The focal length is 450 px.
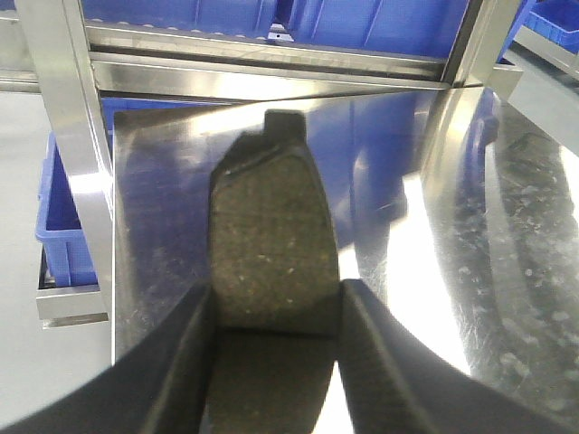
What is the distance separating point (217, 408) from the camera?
0.12 meters

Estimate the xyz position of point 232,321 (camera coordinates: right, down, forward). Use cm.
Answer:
(-1.2, 3.2, 11.3)

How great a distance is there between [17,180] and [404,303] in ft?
5.75

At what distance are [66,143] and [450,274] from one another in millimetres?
504

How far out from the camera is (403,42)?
2.546 ft

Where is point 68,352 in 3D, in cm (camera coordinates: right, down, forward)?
(-55.8, 41.2, 119.2)

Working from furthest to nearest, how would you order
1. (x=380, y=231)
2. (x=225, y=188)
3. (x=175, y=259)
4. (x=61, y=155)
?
(x=61, y=155) > (x=380, y=231) > (x=175, y=259) > (x=225, y=188)

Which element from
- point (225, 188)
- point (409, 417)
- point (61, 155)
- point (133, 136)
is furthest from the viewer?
point (61, 155)

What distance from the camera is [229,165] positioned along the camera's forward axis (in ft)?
0.35

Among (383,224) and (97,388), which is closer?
(97,388)

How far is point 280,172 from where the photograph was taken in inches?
4.14

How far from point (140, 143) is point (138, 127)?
0.04 metres

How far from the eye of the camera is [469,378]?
0.260ft

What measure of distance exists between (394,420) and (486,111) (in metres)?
0.72

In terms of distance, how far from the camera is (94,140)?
61.2 cm

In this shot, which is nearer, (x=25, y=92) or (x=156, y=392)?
(x=156, y=392)

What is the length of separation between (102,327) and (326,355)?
4.167 ft

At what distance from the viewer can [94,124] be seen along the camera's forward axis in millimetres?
600

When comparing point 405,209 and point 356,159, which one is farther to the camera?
point 356,159

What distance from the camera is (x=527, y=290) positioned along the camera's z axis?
427mm

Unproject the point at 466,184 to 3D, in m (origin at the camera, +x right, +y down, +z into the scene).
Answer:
(0.231, -0.015, 0.551)

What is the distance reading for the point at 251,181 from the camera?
106mm

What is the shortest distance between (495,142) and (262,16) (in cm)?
40.3
